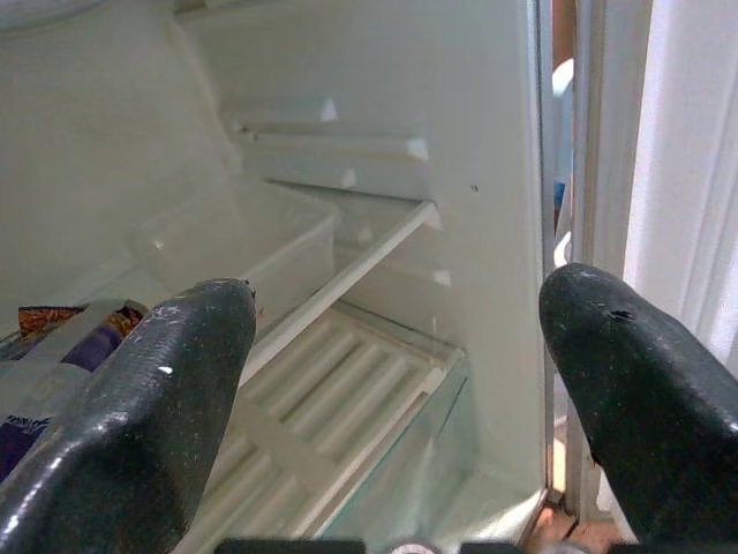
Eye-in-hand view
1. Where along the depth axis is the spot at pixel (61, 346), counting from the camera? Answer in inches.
Maybe 10.8 in.
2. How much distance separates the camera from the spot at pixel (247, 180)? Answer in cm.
52.0 cm from the camera.
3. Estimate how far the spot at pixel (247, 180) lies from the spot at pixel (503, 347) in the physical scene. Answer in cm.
Best guess: 32.4 cm.
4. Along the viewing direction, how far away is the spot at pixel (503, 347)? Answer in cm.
I'd say 45.0 cm.
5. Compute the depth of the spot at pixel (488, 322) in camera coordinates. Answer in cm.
43.9 cm or so.
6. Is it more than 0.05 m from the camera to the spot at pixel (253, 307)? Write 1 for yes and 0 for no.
1
